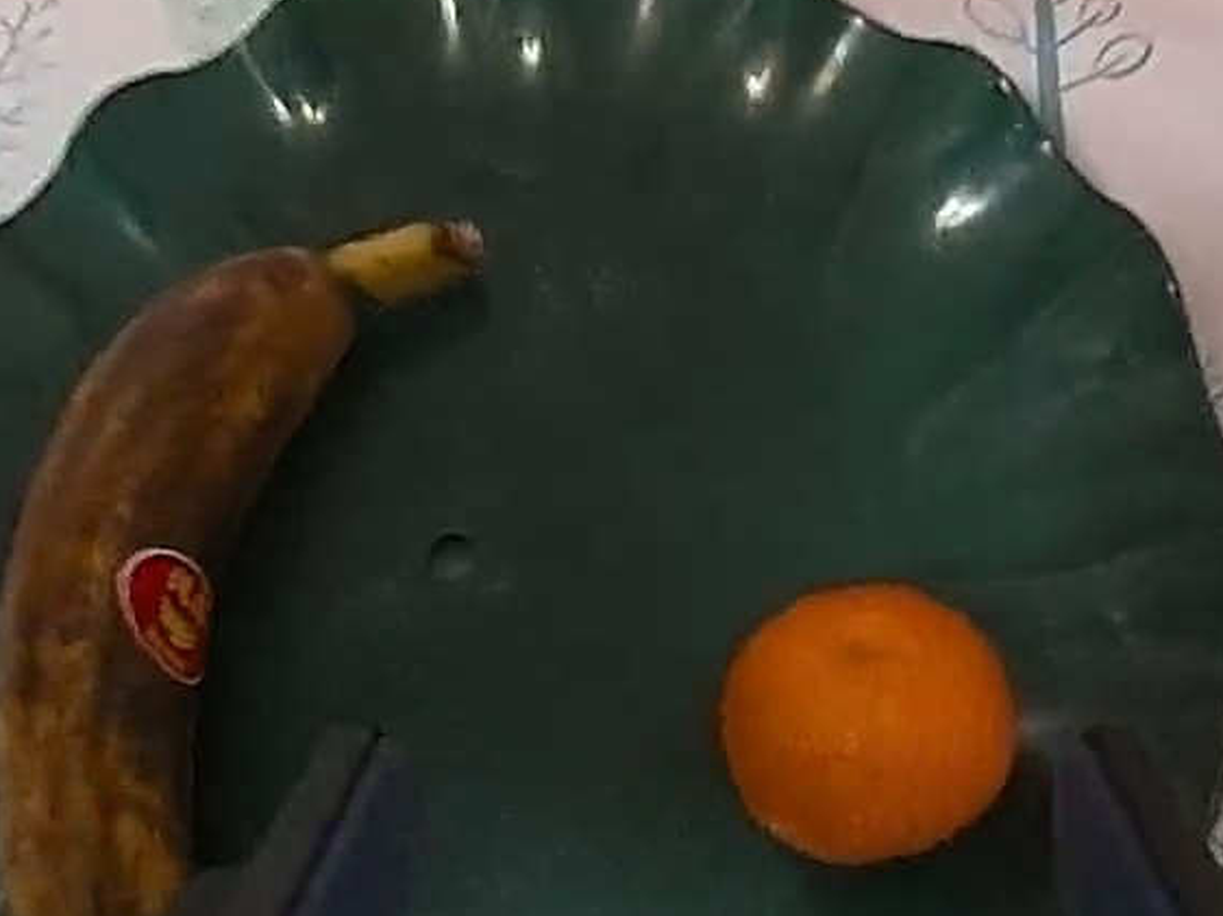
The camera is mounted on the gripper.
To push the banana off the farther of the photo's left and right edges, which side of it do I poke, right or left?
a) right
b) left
b) left
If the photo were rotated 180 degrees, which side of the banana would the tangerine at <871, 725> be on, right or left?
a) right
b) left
b) left
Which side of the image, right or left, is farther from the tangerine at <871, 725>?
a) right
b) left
b) left
